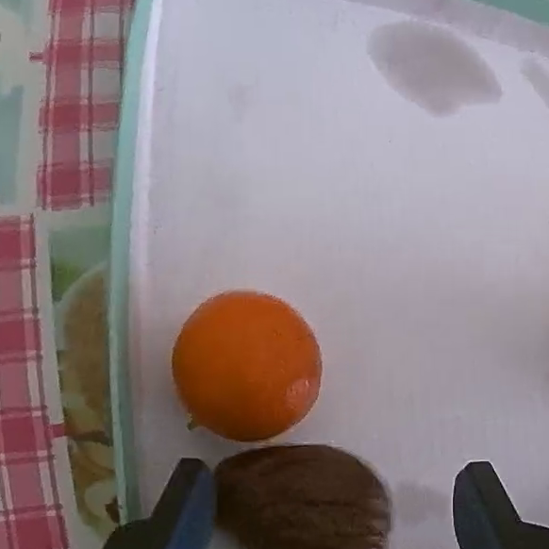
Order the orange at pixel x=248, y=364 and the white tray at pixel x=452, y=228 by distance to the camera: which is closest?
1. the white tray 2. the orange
2. the orange
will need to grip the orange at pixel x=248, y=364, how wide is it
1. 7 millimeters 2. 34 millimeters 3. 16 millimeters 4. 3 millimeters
2. 34 millimeters
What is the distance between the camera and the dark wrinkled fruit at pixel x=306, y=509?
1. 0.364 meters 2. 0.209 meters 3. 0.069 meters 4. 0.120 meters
4. 0.120 meters
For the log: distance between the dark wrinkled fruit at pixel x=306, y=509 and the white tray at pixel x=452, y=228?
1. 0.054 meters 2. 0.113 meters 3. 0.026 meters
2. 0.113 meters
